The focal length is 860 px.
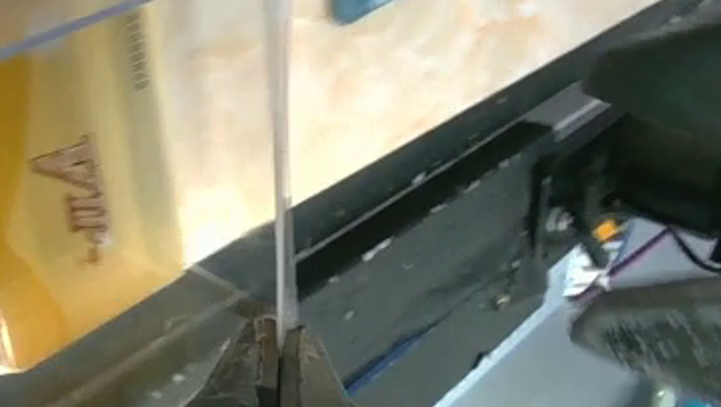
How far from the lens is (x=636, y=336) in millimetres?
156

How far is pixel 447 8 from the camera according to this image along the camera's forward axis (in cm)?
33.6

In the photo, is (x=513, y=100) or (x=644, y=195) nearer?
(x=513, y=100)

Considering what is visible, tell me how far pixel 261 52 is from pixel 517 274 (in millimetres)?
238

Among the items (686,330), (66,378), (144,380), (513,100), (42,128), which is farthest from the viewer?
(513,100)

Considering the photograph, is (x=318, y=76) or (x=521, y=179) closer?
(x=318, y=76)

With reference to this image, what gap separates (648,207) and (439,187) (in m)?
0.162

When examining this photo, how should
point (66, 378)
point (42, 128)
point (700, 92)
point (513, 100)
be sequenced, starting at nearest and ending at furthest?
point (42, 128), point (700, 92), point (66, 378), point (513, 100)

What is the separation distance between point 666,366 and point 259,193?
0.512 feet

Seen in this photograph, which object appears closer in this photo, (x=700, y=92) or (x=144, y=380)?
(x=700, y=92)

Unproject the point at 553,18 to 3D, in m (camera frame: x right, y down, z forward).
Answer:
(0.087, -0.085, 0.409)

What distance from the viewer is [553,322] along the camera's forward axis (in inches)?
21.03

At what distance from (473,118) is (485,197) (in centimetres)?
4.0

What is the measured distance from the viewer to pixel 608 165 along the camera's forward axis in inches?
19.42

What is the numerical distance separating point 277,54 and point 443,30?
0.096 meters

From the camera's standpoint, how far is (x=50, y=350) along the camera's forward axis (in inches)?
7.68

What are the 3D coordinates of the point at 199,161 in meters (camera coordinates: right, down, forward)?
(-0.049, -0.012, 0.257)

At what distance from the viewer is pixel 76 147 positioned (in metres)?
0.184

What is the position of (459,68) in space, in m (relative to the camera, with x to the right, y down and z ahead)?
(0.039, -0.055, 0.358)

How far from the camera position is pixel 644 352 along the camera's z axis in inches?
6.24

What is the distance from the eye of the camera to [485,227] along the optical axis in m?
0.421

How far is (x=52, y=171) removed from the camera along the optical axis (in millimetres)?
181

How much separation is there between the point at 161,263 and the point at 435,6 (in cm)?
16.3
